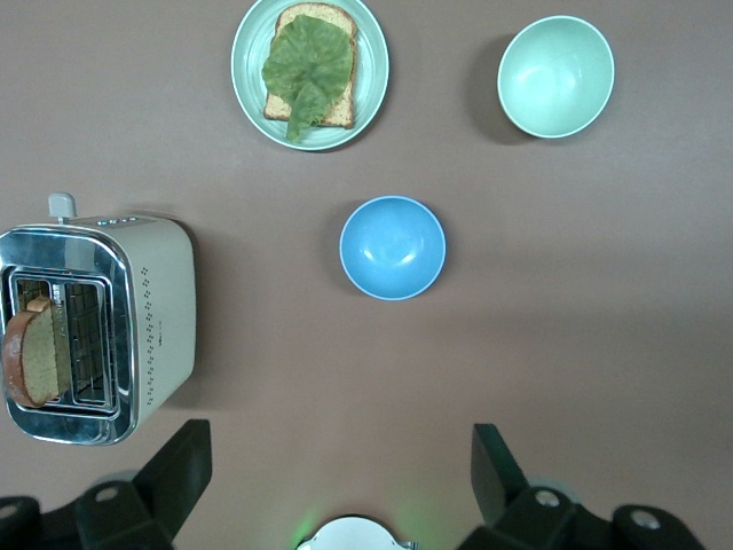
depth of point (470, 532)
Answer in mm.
709 mm.
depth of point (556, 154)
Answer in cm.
58.7 cm.
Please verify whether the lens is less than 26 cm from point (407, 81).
No.
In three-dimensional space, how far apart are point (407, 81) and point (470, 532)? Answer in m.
0.686 m.
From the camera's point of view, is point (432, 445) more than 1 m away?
No.
